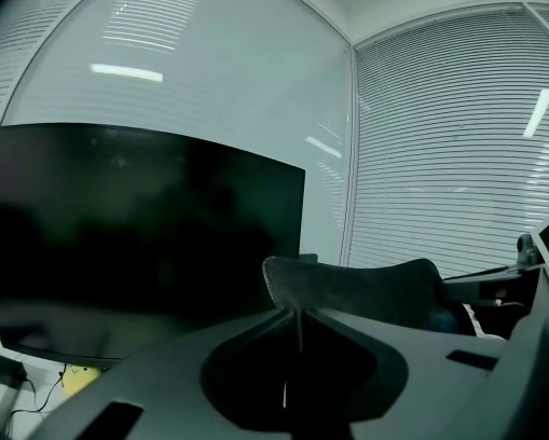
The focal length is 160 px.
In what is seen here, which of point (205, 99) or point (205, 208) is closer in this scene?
point (205, 208)

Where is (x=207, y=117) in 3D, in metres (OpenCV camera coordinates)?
(-0.170, -0.252, 0.361)

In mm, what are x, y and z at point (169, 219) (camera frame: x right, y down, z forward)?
(-126, -2, 184)

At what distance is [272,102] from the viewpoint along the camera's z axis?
45.1 cm

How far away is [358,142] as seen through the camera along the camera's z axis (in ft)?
2.227

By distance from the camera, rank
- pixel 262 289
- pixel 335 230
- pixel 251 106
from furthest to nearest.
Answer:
pixel 335 230
pixel 251 106
pixel 262 289

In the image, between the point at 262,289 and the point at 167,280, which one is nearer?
the point at 167,280

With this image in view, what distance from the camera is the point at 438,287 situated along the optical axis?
0.446 feet

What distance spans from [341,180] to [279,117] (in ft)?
1.169

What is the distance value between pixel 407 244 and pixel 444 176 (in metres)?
0.285

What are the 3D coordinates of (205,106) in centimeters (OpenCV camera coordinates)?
(-17.8, -28.1, 35.5)

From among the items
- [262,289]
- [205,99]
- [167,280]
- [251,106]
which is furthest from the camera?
[251,106]

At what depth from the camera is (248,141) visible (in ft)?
1.388

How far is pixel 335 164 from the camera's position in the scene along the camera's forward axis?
0.621 metres

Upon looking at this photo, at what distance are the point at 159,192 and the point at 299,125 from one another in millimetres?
491

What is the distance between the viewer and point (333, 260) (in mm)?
642

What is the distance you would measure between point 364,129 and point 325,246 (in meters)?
0.597

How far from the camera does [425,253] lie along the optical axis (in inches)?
16.21

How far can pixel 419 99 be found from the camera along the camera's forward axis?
43.2 centimetres

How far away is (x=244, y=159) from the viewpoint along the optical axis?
0.228m

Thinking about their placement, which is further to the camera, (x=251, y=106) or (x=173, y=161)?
(x=251, y=106)

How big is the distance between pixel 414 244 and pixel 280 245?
0.522 meters

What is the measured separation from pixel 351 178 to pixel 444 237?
0.450 meters
